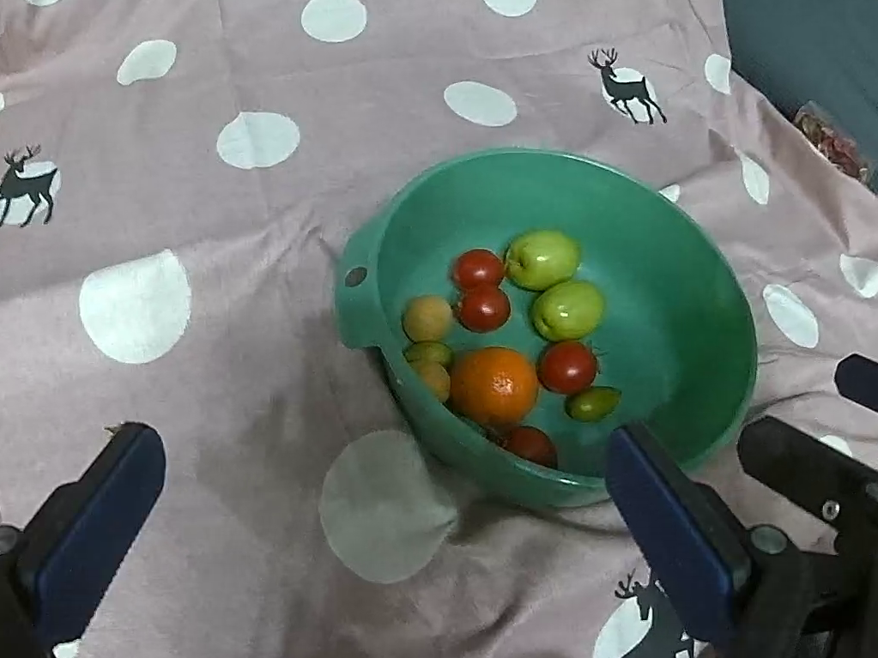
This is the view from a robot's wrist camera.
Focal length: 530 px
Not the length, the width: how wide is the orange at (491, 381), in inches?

Probably around 1.7 inches.

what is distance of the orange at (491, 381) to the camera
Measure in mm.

Around 247 millimeters.

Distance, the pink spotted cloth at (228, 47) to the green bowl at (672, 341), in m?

About 0.459 meters, straight-line.

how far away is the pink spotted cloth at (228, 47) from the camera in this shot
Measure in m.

Estimated at 0.464 meters.

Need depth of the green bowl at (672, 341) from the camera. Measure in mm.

Its depth is about 292 millimeters.

